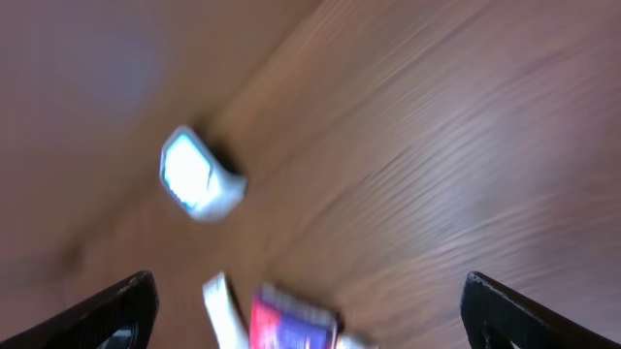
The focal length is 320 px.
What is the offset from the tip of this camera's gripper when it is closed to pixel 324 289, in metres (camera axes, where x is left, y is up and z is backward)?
(-0.025, -0.136, -0.367)

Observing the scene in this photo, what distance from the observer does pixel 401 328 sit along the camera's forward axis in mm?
403

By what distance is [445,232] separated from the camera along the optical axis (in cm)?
37.2

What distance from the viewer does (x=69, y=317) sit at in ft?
0.213

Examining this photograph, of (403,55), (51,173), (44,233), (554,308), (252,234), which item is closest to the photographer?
(554,308)

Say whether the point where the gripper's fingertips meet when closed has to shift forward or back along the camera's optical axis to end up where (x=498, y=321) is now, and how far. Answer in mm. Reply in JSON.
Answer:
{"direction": "back", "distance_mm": 17}

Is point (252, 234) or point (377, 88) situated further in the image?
point (252, 234)

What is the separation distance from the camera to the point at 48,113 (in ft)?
1.477

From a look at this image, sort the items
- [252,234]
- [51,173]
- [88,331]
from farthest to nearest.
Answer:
[51,173]
[252,234]
[88,331]

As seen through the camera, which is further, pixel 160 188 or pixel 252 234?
pixel 160 188

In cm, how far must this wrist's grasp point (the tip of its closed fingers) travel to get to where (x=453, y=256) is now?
32.9

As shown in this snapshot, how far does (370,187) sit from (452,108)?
14.0 centimetres

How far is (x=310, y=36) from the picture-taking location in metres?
0.467

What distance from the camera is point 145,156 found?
668 mm

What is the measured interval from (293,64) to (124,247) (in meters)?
0.610

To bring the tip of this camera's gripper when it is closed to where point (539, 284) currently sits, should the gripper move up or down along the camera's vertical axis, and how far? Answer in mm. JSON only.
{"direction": "down", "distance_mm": 81}

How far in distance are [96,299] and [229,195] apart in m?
0.466

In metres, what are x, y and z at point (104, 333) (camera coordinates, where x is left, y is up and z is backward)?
(0.047, -0.037, -0.072)

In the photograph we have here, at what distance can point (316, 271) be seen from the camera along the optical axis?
46.8cm

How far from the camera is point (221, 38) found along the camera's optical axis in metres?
0.459

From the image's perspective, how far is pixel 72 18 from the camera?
344 mm

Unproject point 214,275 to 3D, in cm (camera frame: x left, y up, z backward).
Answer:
(17.3, -19.2, -58.7)

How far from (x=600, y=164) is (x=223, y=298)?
0.533 m

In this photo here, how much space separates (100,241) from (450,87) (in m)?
0.890

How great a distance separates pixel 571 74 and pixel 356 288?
346 mm

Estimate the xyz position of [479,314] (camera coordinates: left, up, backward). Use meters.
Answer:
(-0.047, -0.039, -0.085)

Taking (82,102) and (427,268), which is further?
(82,102)
